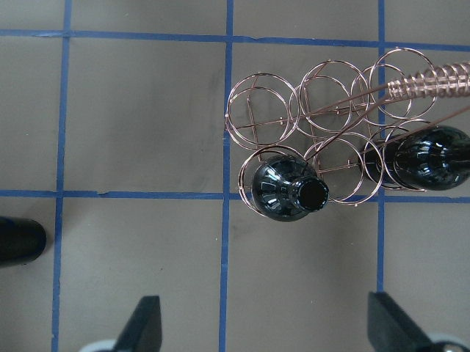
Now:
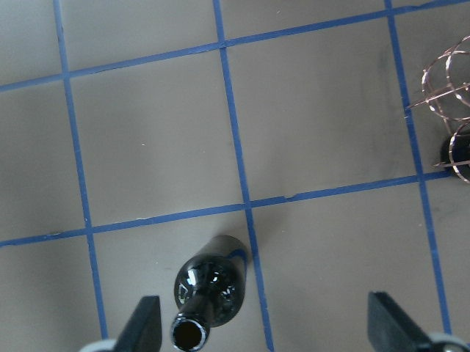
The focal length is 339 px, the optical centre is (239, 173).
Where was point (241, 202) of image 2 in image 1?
[54, 189]
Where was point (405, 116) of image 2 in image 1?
[223, 137]
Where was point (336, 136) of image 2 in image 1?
[157, 143]
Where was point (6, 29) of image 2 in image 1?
out of view
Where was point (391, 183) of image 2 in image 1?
[199, 197]
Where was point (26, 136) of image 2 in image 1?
out of view
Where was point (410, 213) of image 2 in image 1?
[210, 227]
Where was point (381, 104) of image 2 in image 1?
[204, 122]
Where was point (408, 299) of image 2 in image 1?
[193, 306]
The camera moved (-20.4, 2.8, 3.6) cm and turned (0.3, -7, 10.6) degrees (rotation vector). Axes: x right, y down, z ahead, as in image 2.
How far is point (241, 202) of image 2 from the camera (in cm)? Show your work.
Same point in image 1: (54, 189)
Lens distortion: small
Without the rotation = (54, 189) rotated by (-0.3, 7, -10.6) degrees = (110, 218)
Shift in x = 110 - 241 = -131 px
Pixels from centre = 110 - 239 = -129 px
Depth = (focal length * move right - pixels from centre * move ahead) / shift = (339 * (-20.4) - (-129) * 3.6) / (-131) = (-6915.6 - (-464.4)) / (-131) = -6451.2 / (-131) = 49.2 cm
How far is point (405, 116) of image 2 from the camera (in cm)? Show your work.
Same point in image 1: (223, 137)
Lens distortion: small
Without the rotation = (223, 137) rotated by (-0.3, 7, -10.6) degrees = (258, 138)
Shift in x = 258 - 405 = -147 px
Pixels from centre = 258 - 239 = 19 px
Depth = (focal length * move right - pixels from centre * move ahead) / shift = (339 * (-20.4) - 19 * 3.6) / (-147) = (-6915.6 - 68.4) / (-147) = -6984 / (-147) = 47.5 cm
